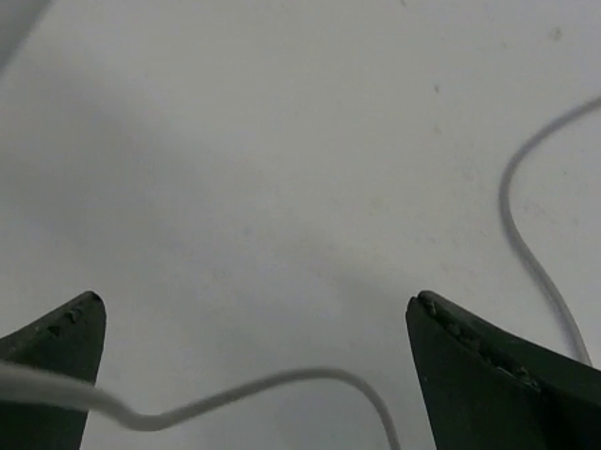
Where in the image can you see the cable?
(270, 383)

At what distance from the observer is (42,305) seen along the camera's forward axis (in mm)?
387

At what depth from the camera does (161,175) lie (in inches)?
15.18

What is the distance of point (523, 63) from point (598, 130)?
0.057 meters

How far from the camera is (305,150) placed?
13.54 inches

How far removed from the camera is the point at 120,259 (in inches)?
14.66

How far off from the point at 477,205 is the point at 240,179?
0.496 ft

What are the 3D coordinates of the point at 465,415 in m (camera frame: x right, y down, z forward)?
(0.034, 0.039, 0.111)

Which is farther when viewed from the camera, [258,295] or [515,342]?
[258,295]

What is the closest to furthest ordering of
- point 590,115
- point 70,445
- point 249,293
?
point 70,445, point 590,115, point 249,293

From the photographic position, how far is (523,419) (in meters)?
0.088

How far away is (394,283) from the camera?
291mm

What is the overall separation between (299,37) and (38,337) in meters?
0.321

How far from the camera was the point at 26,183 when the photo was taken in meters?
0.445

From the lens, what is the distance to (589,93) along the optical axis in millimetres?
287

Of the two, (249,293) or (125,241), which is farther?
(125,241)

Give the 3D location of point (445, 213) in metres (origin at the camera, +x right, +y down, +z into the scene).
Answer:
(0.078, -0.006, 0.294)

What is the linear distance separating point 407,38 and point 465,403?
281 mm
